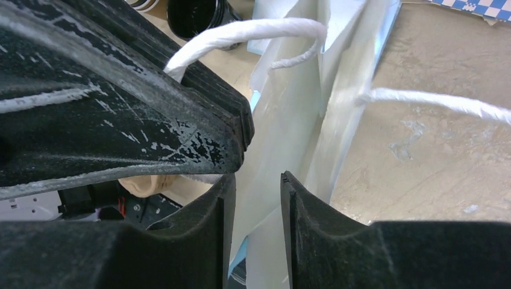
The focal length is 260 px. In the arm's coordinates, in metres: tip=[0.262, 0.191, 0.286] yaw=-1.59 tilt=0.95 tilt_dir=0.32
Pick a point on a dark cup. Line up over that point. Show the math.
Dark cup: at (194, 15)
Where the gripper would land: (336, 155)
Offset right in the image: about -0.195 m
Offset up in the image: about 0.213 m
Image right, in the arm's axes = (cos(yaw), sin(yaw)) = (cos(-1.59), sin(-1.59)) = (-0.019, -1.000)
Image up, in the arm's axes = (-sin(yaw), cos(yaw)) = (1.000, -0.019)
Move = offset right * image right + offset up * image up = -0.195 * (-0.019, -1.000) + 0.213 * (1.000, -0.019) = (0.217, 0.191) m
New position = tip + move = (0.262, 0.191) + (0.217, 0.191) = (0.479, 0.382) m
Distance to move = sqrt(0.217^2 + 0.191^2) = 0.289 m
Already lined up (within 0.02 m)? 0.289 >= 0.02, so no
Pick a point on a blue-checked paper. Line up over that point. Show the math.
Blue-checked paper: at (492, 12)
Where the gripper would land: (336, 155)
Offset right in the image: about 0.179 m
Offset up in the image: about 0.168 m
Image right, in the arm's axes = (cos(yaw), sin(yaw)) = (cos(-1.59), sin(-1.59)) = (-0.019, -1.000)
Image up, in the arm's axes = (-sin(yaw), cos(yaw)) = (1.000, -0.019)
Move = offset right * image right + offset up * image up = 0.179 * (-0.019, -1.000) + 0.168 * (1.000, -0.019) = (0.165, -0.182) m
New position = tip + move = (0.262, 0.191) + (0.165, -0.182) = (0.427, 0.009) m
Distance to move = sqrt(0.165^2 + (-0.182)^2) = 0.246 m
Already lined up (within 0.02 m)? 0.246 >= 0.02, so no
